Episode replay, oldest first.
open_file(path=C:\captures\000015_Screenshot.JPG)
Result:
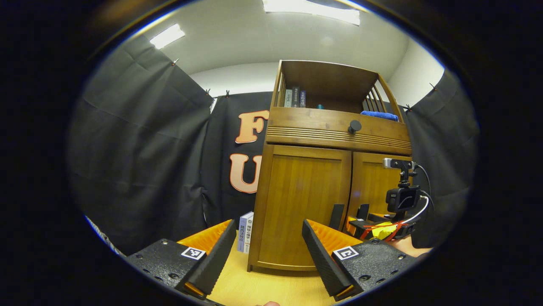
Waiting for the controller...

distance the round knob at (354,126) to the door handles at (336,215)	28.3 cm.
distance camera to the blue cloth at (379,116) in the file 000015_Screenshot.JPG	33.8 cm.
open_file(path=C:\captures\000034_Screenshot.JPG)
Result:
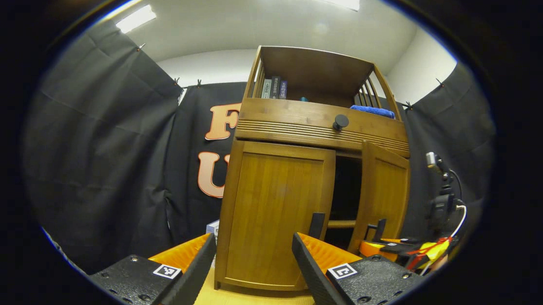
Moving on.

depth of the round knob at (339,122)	33.3 cm.
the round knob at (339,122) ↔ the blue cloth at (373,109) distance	17.6 cm.
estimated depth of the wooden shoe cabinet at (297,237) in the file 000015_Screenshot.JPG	33.2 cm.
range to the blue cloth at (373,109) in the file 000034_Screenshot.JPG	38.6 cm.
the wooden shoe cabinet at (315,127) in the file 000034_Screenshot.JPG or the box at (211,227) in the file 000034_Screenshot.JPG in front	The wooden shoe cabinet.
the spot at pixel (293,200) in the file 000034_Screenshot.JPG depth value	34.0 cm.
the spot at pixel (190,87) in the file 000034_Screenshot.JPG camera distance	102.9 cm.
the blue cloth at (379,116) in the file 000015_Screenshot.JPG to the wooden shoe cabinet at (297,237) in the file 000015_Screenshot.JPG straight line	53.0 cm.
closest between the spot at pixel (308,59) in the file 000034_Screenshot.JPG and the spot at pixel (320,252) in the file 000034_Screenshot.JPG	The spot at pixel (320,252) in the file 000034_Screenshot.JPG.
